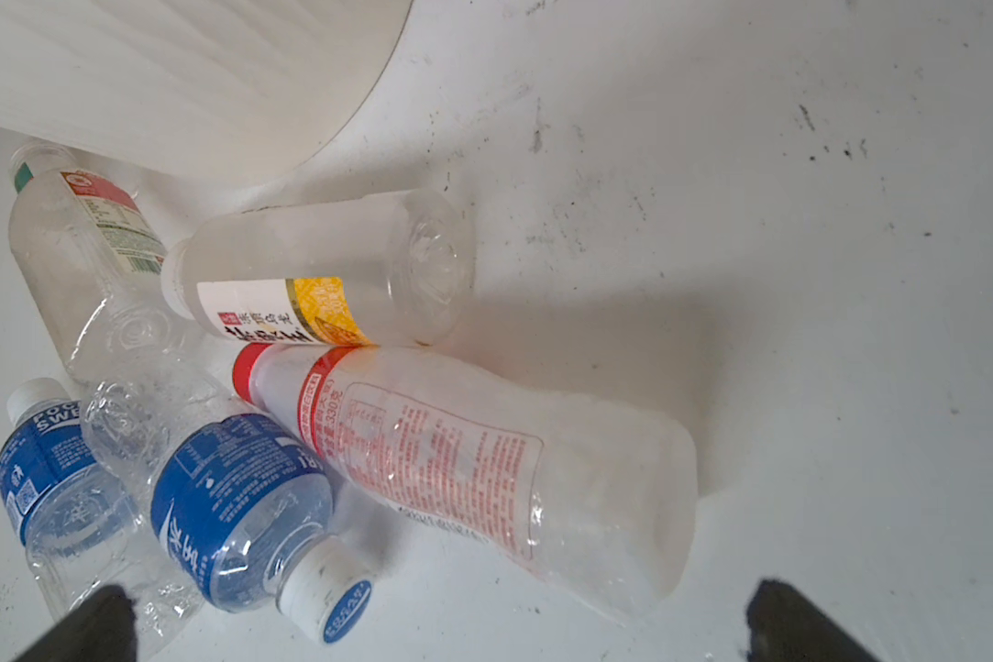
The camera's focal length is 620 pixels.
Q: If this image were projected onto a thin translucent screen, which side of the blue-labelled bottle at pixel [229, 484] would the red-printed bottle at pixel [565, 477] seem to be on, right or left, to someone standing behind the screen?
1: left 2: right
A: 1: left
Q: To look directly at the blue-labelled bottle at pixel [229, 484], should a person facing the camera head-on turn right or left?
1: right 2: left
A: 1: right
